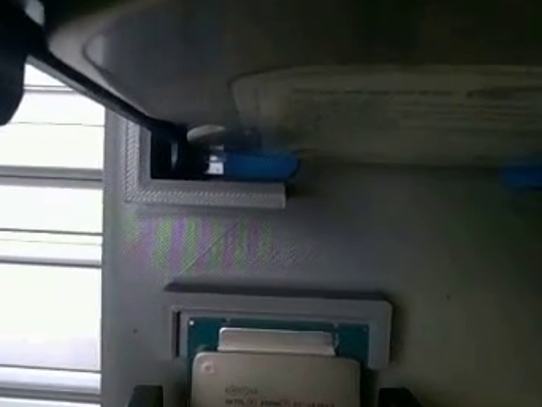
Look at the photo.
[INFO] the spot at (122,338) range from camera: 16.2 centimeters
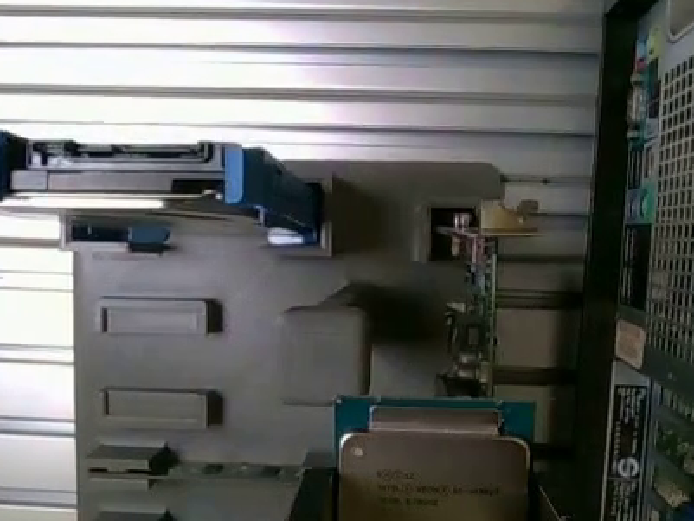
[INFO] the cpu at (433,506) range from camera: 13.3 centimeters
